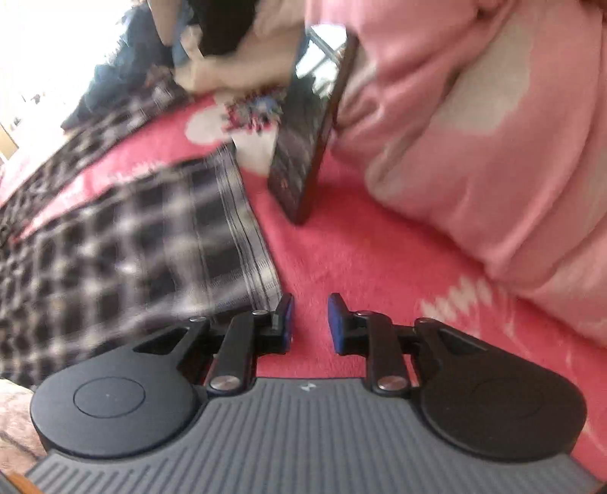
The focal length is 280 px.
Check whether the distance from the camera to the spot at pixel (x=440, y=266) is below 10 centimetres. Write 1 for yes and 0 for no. 0
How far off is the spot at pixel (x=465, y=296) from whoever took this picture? Roughly 17.7 centimetres.
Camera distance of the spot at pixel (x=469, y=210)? Roughly 15.0 centimetres.
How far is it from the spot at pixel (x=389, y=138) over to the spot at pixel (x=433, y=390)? Roughly 14.5 centimetres.
